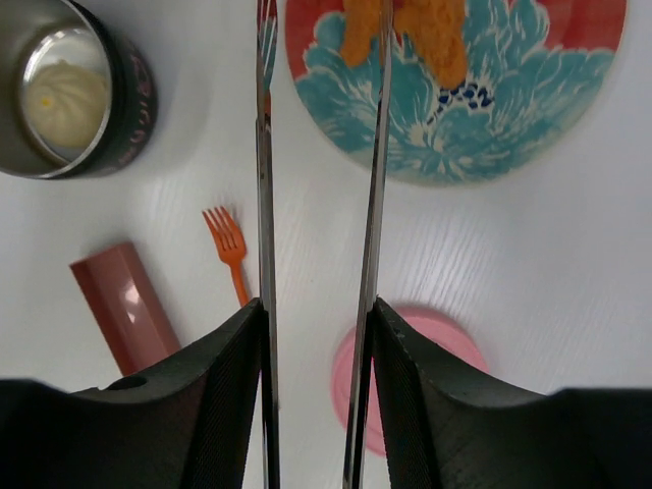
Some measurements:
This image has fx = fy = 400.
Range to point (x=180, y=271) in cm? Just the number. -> 32.6
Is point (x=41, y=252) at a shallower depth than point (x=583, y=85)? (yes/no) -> no
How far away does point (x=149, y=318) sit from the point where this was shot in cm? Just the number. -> 32.0
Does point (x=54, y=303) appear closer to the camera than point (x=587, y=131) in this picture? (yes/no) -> no
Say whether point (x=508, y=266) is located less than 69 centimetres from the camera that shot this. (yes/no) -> yes
